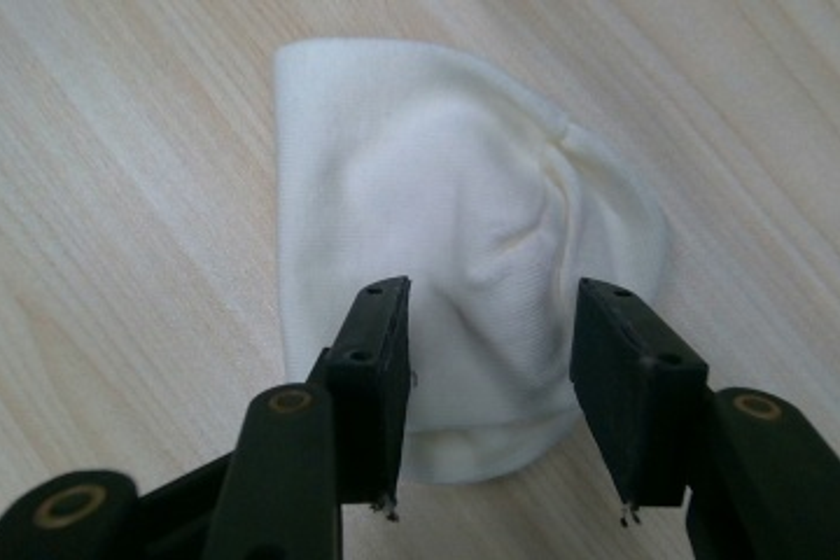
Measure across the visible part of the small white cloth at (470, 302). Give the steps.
Actual size ≈ 9.8 cm
Endpoints: (470, 57), (470, 479)
Size in the image = 479 - 57 = 422 px
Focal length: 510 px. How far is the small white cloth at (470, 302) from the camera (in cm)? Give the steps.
Distance from the camera = focal length × actual size / size in the image = 510 × 9.8 / 422 = 11.8 cm
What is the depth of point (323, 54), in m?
0.117
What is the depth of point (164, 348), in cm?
12.3
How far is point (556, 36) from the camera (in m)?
0.123
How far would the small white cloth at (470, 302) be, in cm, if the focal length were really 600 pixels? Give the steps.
Distance from the camera = focal length × actual size / size in the image = 600 × 9.8 / 422 = 13.9 cm
